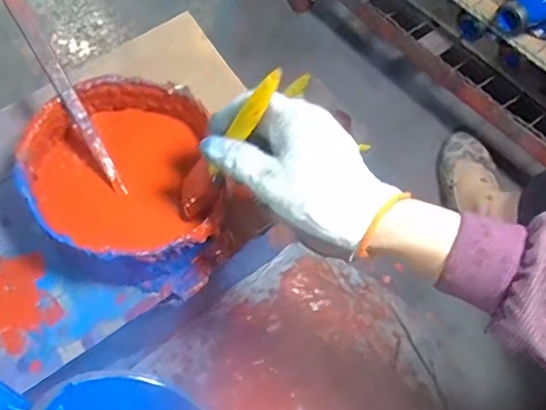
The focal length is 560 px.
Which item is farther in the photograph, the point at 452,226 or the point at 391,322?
the point at 391,322

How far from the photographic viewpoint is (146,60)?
0.596 meters

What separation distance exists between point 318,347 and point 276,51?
0.507m

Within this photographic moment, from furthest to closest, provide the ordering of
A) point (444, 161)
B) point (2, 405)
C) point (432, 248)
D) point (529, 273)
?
point (444, 161) > point (432, 248) > point (529, 273) > point (2, 405)

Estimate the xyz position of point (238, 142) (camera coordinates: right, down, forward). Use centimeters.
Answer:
(-2.4, -4.3, 38.6)

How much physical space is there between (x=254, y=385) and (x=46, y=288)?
0.305 m

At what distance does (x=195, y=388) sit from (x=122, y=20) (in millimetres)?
647

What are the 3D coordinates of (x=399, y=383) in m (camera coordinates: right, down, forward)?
(0.155, 0.219, 0.687)

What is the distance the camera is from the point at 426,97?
3.052 feet

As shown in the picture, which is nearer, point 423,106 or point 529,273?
point 529,273

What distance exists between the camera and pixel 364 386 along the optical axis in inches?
27.36

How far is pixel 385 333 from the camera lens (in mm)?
723

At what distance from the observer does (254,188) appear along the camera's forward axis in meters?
0.375

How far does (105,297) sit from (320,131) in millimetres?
264

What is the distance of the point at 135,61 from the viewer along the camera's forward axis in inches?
23.42

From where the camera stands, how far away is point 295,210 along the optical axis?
0.362 m

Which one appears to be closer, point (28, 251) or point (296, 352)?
point (28, 251)

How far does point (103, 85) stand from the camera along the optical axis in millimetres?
482

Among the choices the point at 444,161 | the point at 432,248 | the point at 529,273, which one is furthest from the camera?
the point at 444,161

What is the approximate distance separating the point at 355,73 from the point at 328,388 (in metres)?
0.511

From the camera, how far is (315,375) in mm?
708

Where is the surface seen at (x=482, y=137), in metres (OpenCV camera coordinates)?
(0.329, -0.106, 0.878)

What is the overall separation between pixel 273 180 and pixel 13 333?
0.285m
